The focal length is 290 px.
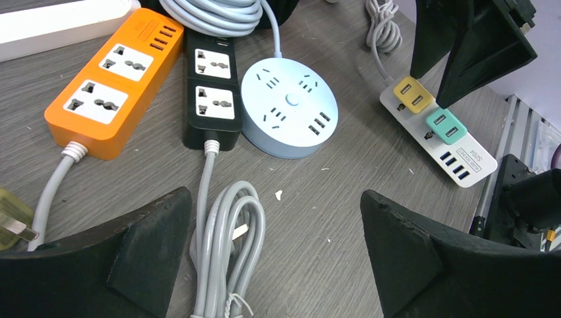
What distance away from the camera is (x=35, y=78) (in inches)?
9.49

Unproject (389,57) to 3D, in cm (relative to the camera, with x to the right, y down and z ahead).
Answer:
(18.2, -17.1, 47.1)

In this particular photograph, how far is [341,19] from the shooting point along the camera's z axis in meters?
0.475

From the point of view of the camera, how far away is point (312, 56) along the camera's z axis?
1.296 feet

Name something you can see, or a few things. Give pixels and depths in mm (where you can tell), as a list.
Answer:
- black strip [212, 93]: 261 mm
- round blue socket hub [290, 106]: 288 mm
- bundled grey cable [225, 252]
- orange strip [105, 86]: 227 mm

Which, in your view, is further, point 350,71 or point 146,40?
point 350,71

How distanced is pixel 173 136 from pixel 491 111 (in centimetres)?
54.3

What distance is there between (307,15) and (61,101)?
36.2 centimetres

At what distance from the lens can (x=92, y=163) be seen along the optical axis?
0.224 m

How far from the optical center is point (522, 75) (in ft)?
1.811

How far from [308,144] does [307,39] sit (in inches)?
8.21

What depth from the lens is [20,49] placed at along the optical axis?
0.784 feet

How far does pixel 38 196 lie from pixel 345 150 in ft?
0.924

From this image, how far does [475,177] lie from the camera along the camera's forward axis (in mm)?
338

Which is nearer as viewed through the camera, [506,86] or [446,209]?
[446,209]

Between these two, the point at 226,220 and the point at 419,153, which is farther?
the point at 419,153

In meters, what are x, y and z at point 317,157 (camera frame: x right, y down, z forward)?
(0.041, -0.004, 0.311)

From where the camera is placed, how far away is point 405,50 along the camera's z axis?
19.79 inches
